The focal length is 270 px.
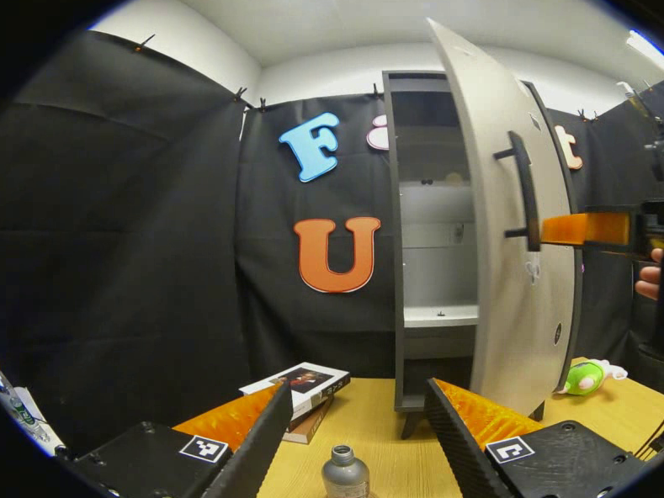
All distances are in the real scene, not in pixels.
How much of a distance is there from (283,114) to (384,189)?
0.702 m

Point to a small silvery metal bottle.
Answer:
(345, 482)

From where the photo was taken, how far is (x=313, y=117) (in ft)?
3.739

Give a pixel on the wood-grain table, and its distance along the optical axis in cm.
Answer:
[412,467], 33.4 cm

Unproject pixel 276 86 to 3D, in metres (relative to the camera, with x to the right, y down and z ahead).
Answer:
(-0.409, -1.229, 1.463)

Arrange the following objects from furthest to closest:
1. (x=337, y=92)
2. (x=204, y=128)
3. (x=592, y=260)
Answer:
1. (x=337, y=92)
2. (x=204, y=128)
3. (x=592, y=260)

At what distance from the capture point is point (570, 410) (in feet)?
1.111

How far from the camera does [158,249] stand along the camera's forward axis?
777 mm

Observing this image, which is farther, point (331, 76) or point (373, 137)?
point (331, 76)

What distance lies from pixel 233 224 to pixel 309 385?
754mm

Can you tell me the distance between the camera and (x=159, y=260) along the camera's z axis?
77.4 centimetres

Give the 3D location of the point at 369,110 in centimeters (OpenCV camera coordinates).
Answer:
(15.1, -73.0, 108.7)

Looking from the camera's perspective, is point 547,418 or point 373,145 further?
point 373,145

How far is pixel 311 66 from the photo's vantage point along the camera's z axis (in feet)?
4.645

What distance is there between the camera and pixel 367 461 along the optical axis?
1.224 feet

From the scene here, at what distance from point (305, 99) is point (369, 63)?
0.612 metres

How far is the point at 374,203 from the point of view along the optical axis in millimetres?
959

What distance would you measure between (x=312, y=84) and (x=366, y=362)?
1.731 metres

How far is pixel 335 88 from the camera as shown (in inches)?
53.48
